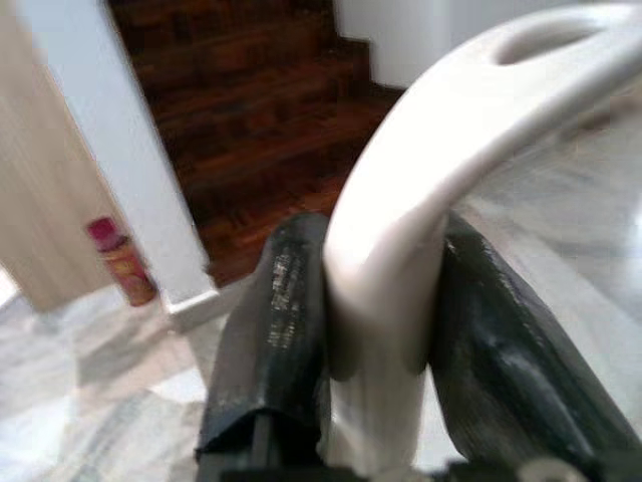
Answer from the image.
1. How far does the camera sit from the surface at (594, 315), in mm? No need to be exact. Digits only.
981
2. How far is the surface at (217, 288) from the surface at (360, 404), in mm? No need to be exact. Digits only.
1164
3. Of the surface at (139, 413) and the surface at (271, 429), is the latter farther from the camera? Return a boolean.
False
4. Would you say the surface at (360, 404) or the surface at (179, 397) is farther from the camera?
surface at (179, 397)
